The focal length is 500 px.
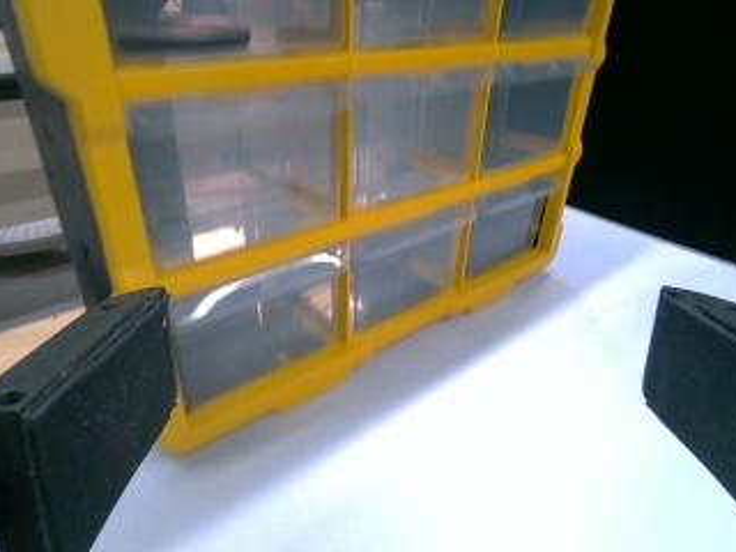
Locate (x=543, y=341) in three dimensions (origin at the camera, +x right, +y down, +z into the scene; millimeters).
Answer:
(141, 53, 405)

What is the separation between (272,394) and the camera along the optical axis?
1.019 ft

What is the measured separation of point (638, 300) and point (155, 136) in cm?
43.3

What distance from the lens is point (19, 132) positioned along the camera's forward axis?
115.1 centimetres

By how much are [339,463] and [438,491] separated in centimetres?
5.9

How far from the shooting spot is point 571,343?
0.405 meters

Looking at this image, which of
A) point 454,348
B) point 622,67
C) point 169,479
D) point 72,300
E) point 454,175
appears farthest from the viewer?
point 72,300

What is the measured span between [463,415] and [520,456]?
4.4 cm

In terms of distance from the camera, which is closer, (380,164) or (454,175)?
(380,164)

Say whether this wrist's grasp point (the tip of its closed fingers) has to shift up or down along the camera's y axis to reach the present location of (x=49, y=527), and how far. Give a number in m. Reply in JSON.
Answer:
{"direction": "down", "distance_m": 0.024}

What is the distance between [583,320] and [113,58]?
0.394 meters

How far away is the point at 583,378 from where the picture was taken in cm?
36.9

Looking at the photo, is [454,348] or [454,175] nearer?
[454,175]

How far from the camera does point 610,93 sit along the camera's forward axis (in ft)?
3.545

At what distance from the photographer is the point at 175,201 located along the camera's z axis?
0.232 m

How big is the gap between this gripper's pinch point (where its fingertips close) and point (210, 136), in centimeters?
15.9

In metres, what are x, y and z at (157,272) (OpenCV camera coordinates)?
(-0.101, -0.002, 0.235)

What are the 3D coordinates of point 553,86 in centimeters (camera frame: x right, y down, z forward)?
(14.7, -15.1, 39.9)

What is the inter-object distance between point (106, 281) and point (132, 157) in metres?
0.062

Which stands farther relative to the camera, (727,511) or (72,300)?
(72,300)

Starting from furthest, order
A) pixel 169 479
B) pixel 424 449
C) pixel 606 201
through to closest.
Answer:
pixel 606 201 → pixel 424 449 → pixel 169 479

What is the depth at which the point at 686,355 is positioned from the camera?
0.086m

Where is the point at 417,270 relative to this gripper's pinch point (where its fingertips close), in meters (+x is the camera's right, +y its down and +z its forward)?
(0.030, -0.011, 0.271)

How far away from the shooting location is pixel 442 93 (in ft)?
1.041

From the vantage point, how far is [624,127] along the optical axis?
3.516 feet

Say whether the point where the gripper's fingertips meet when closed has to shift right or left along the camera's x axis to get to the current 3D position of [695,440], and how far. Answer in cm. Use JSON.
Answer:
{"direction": "right", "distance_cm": 4.9}

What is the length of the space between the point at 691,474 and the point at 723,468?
0.272m
